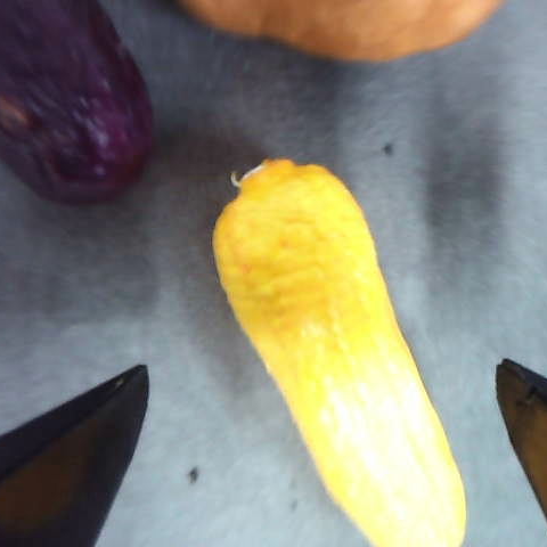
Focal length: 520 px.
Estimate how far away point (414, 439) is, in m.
0.145
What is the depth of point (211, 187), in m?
0.166
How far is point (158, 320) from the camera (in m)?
0.163
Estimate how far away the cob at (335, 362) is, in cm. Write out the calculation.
True size ≈ 3.8 cm
Edges: (278, 384), (403, 338)
Apparent size = √((403 - 278)² + (384 - 338)²) = 133 px
Depth = focal length · true size / apparent size = 520 · 3.8 / 133 = 14.9 cm
